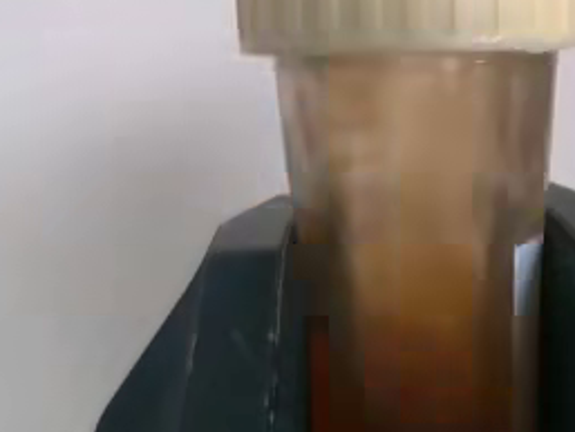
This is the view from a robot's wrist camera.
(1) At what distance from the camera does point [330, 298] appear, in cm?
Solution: 7.9 centimeters
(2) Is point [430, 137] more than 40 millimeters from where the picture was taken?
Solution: yep
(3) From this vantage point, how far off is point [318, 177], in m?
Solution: 0.078 meters
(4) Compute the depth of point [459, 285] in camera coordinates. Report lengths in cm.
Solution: 7.5 centimeters
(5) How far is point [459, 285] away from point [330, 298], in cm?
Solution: 1.2 centimeters
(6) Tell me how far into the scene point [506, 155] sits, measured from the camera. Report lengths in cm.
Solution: 7.4 centimeters
